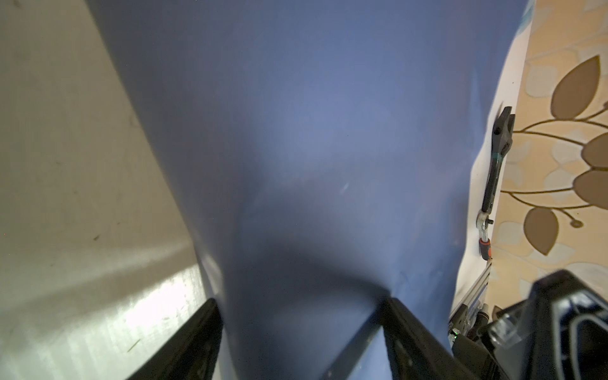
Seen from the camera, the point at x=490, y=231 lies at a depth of 50.3 cm.
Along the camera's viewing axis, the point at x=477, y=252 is 48.0 cm out.
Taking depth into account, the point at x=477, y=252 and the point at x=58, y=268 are 64.3 cm apart.
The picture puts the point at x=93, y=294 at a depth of 9.0 cm.
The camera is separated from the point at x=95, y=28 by 7.7 cm.
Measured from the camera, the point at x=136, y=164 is 9.1 cm away.
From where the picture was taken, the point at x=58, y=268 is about 8.2 cm away.
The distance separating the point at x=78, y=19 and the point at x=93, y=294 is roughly 10.0 cm.
